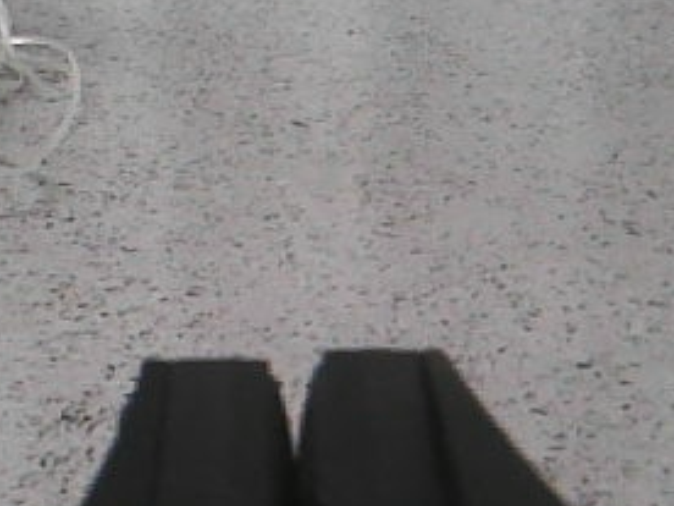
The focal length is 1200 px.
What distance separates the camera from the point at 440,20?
421 mm

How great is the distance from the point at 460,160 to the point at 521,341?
0.267 ft

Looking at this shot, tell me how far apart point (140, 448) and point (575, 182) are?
246 millimetres

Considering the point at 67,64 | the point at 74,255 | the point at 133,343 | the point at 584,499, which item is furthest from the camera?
the point at 67,64

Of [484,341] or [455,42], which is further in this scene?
[455,42]

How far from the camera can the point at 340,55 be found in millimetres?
395

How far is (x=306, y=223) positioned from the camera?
307 millimetres

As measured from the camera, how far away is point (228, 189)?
1.052 feet

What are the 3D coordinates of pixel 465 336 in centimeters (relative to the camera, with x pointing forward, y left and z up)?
(26.8, -2.8, -1.8)

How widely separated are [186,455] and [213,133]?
0.261 metres

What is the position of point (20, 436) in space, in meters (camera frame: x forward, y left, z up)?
(0.240, 0.063, -0.036)

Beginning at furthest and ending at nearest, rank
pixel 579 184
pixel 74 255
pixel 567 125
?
pixel 567 125 > pixel 579 184 > pixel 74 255

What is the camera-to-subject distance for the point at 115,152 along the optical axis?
338 millimetres

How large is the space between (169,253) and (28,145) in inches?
2.93

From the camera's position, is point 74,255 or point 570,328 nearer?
point 570,328

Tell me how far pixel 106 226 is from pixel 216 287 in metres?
0.041

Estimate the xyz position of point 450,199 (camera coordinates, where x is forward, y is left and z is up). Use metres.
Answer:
(0.317, -0.030, 0.014)

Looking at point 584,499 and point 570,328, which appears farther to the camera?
point 570,328

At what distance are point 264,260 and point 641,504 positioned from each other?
10.6 centimetres

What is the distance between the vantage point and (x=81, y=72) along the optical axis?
38.4cm

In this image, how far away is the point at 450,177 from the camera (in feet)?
1.068

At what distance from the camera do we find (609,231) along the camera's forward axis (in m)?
0.303

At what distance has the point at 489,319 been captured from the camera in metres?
0.273
